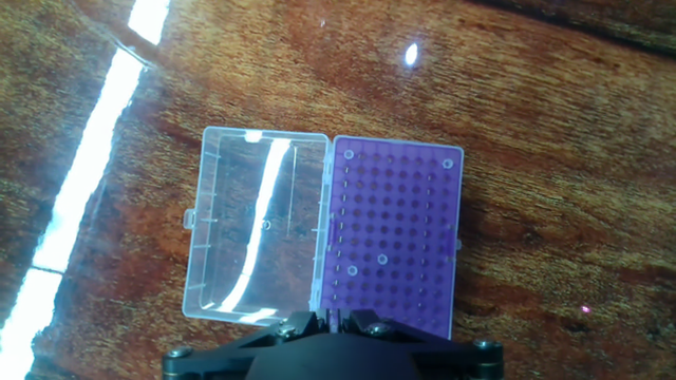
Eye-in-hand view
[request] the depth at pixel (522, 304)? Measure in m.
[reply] 0.339 metres
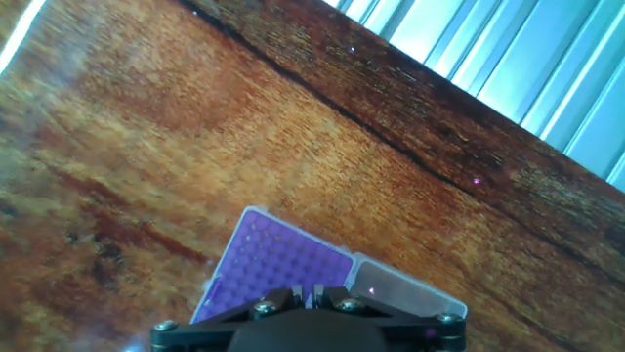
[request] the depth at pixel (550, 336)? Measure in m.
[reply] 0.289 metres
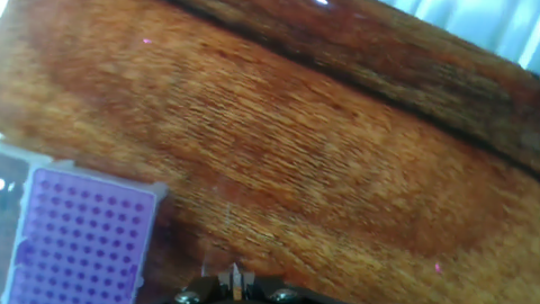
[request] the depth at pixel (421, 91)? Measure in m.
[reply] 0.367 metres
